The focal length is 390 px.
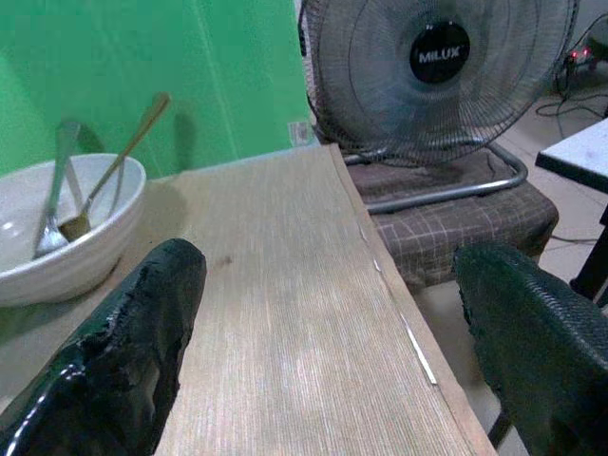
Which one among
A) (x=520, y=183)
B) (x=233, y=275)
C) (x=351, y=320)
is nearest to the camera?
(x=351, y=320)

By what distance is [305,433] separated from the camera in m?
0.182

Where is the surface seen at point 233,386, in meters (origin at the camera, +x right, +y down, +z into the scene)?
(-0.037, 0.087, 0.208)

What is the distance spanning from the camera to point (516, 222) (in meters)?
0.689

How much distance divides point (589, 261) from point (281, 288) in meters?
0.345

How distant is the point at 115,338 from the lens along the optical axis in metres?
0.062

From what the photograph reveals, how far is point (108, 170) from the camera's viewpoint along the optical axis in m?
0.324

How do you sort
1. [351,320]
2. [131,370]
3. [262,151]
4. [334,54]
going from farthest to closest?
[334,54]
[262,151]
[351,320]
[131,370]

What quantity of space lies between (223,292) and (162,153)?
202 millimetres

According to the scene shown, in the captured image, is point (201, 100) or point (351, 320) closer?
point (351, 320)

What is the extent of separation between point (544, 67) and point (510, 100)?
0.066 meters

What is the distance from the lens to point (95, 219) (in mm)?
323

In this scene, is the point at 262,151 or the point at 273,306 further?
the point at 262,151

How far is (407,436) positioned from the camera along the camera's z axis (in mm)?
174

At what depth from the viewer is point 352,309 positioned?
0.779 feet

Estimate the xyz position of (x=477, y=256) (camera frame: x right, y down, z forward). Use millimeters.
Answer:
(40, 7, 89)

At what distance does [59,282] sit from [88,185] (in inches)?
4.75

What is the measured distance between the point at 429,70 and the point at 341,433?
58.5 cm

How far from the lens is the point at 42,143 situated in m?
0.377

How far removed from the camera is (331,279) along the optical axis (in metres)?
0.260

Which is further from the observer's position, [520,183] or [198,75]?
[520,183]

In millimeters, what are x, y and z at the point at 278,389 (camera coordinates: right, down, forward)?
(-12, 86, 203)

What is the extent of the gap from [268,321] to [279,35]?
26.1 cm
